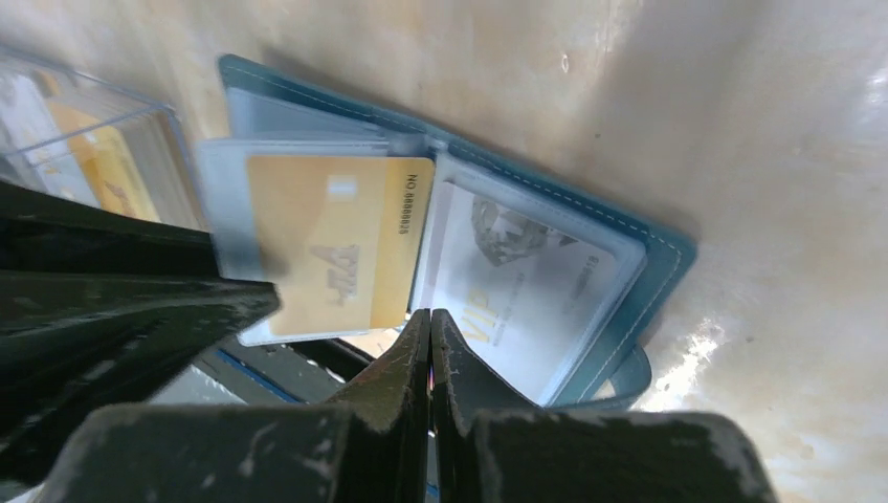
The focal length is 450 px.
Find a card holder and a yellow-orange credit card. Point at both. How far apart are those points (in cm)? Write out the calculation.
Card holder: at (612, 361), depth: about 14.6 cm
Yellow-orange credit card: at (340, 206), depth: about 14.0 cm
Offset in the image plane: about 9.9 cm
Depth offset = 14.6 - 14.0 = 0.6 cm
Straight-line distance = sqrt(offset in the image plane^2 + depth offset^2) = sqrt(9.9^2 + 0.6^2) = 9.9 cm
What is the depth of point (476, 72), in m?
0.121
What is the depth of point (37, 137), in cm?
25.1
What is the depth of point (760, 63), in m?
0.089
